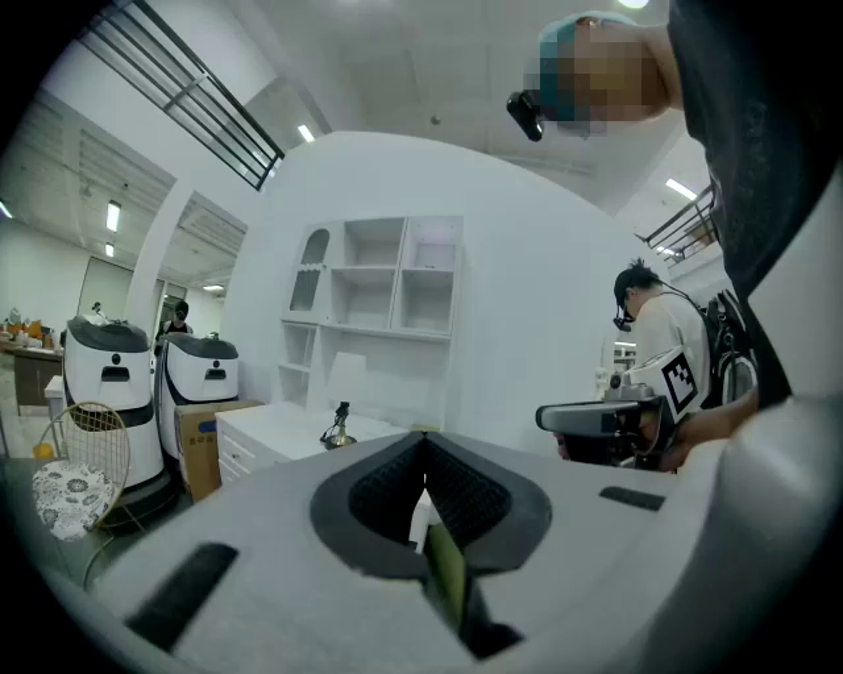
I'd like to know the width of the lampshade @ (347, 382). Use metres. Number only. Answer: 0.129
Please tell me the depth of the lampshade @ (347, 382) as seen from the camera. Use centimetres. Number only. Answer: 69.2
